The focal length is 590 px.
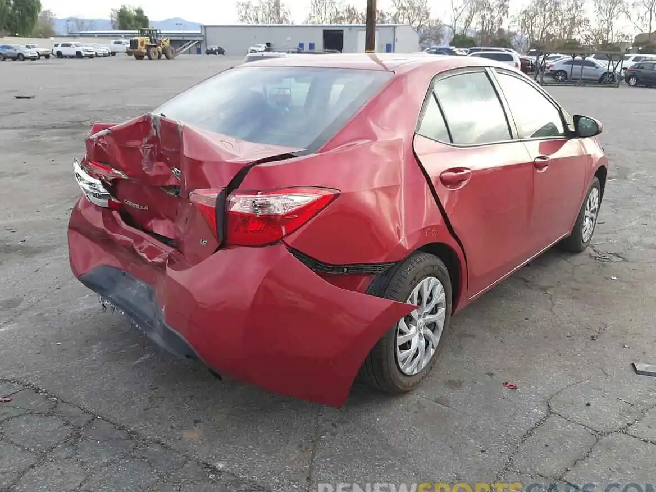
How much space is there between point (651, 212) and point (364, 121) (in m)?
5.14

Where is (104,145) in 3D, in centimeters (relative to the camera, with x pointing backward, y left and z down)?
(-303, 116, -52)

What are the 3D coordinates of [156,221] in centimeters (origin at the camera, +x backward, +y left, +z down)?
(-293, 86, -12)

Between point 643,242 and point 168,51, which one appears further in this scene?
point 168,51

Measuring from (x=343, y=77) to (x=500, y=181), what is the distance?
1066 millimetres

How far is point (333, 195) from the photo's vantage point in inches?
94.9

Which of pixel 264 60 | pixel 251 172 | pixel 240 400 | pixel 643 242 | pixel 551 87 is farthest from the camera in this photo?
pixel 551 87

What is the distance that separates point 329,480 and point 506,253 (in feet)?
6.13

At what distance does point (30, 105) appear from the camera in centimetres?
1670

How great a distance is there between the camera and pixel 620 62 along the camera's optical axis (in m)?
32.4

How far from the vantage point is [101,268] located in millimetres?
3124

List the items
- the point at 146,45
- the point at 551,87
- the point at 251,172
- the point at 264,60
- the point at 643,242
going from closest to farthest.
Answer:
the point at 251,172 → the point at 264,60 → the point at 643,242 → the point at 551,87 → the point at 146,45

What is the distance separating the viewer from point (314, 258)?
2.39 meters

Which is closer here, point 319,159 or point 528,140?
point 319,159

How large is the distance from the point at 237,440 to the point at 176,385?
588 mm

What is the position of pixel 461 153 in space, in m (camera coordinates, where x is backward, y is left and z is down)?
(-3.13, -0.71, -0.49)

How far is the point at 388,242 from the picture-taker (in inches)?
103

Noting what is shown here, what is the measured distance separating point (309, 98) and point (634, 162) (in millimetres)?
8365

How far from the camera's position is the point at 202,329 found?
242cm

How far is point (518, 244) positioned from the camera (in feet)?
12.3

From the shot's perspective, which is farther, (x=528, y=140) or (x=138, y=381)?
(x=528, y=140)

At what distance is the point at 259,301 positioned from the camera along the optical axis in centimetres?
232

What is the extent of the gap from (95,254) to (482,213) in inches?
84.1
